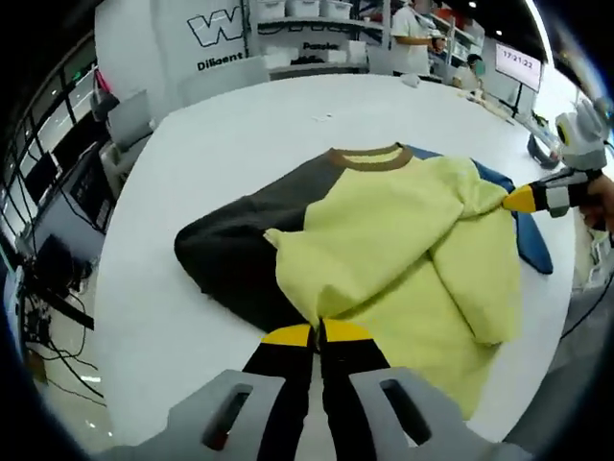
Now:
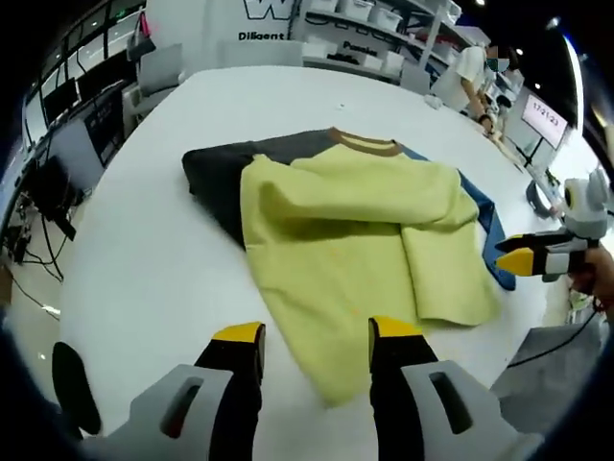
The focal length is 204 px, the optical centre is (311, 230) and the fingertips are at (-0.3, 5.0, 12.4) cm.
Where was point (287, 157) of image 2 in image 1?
[298, 209]
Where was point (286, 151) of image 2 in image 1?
[294, 200]
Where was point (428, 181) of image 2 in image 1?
[447, 181]
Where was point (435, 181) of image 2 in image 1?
[453, 180]
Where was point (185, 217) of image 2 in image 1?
[203, 318]
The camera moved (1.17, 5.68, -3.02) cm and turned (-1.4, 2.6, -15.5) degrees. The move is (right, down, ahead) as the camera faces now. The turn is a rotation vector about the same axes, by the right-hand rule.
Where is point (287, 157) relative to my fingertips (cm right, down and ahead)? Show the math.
In image 1: (298, 209)
Lens distortion: small
Without the rotation = (298, 209) rotated by (1.4, -2.6, 15.5) degrees = (296, 200)
Parallax in y = 200 - 157 = 43 px
Pixels from centre = 200 - 230 = -30 px
Depth = (focal length * move down - pixels from centre * move ahead) / parallax = (204 * 5.68 - (-30) * (-3.02)) / 43 = (1158.72 - 90.6) / 43 = 1068.12 / 43 = 24.8 cm
Right of the camera: about -3.1 cm
Down from the camera: about -9.3 cm
Offset = (right, down, depth) - fingertips = (-3.1, -9.3, 24.8) - (-0.3, 5.0, 12.4) = (-2.8, -14.3, 12.4) cm
Between the fingers? no
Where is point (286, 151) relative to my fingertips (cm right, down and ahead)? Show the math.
In image 1: (294, 200)
Lens distortion: too large to triangulate
Depth by eye: about 25.8 cm
Right of the camera: about -3.4 cm
Down from the camera: about -10.6 cm
Offset = (right, down, depth) - fingertips = (-3.4, -10.6, 25.8) - (-0.3, 5.0, 12.4) = (-3.1, -15.6, 13.4) cm
Between the fingers? no
